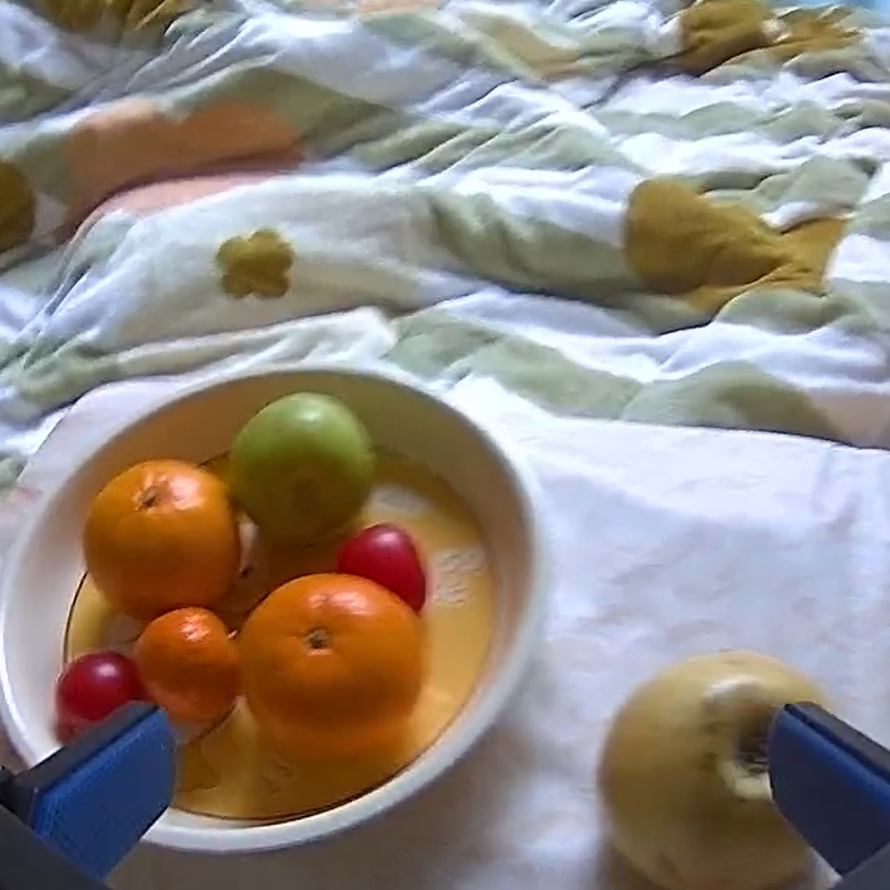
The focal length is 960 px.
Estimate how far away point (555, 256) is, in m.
0.710
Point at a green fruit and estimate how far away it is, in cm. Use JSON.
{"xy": [301, 460], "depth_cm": 31.7}
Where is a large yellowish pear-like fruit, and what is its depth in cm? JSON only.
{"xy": [691, 817], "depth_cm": 22.4}
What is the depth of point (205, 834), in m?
0.244
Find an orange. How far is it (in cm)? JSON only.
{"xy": [329, 650], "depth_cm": 26.4}
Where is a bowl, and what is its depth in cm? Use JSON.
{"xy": [407, 420], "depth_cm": 35.7}
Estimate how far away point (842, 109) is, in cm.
84.5
